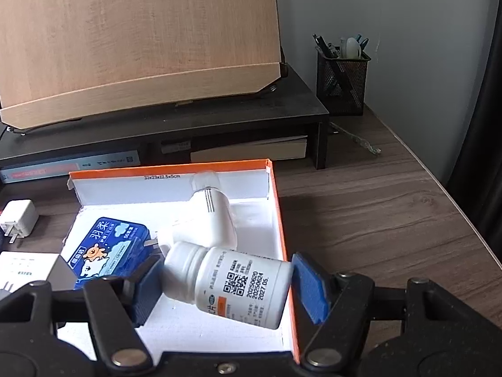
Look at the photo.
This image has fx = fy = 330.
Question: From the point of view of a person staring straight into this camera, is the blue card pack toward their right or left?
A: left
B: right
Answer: B

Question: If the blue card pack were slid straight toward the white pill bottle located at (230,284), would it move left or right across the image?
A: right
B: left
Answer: A

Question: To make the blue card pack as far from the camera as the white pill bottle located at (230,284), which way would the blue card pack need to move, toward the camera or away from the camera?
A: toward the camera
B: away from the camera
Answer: A

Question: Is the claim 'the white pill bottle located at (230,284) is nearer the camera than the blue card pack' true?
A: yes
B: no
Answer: A

